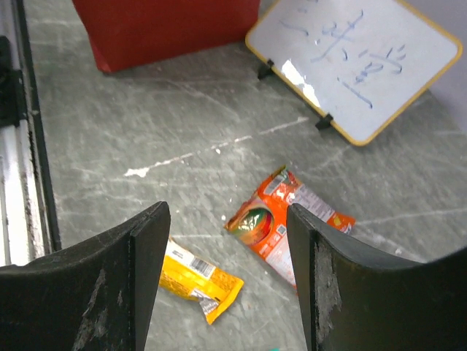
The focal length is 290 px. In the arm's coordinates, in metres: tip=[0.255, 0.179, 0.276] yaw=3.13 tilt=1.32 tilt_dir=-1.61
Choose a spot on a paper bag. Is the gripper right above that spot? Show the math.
Paper bag: at (168, 29)
Going straight down, the gripper lands at: (220, 268)
Error right in the picture ≈ -0.100 m
Error up in the picture ≈ 0.372 m
Picture right, in the arm's axes = (cos(yaw), sin(yaw)) = (cos(3.13), sin(3.13)) = (-1.000, 0.012)
Picture up, in the arm's axes = (-sin(yaw), cos(yaw)) = (-0.012, -1.000)
Move = error right × picture right + error up × picture up = -0.100 × (-1.000, 0.012) + 0.372 × (-0.012, -1.000) = (0.096, -0.373) m
Goal = tip + move = (0.255, 0.179) + (0.096, -0.373) = (0.351, -0.194) m
Distance to move = √(0.096² + (-0.373)²) = 0.385 m
Lined up (within 0.02 m)? 0.385 ≥ 0.02, so no
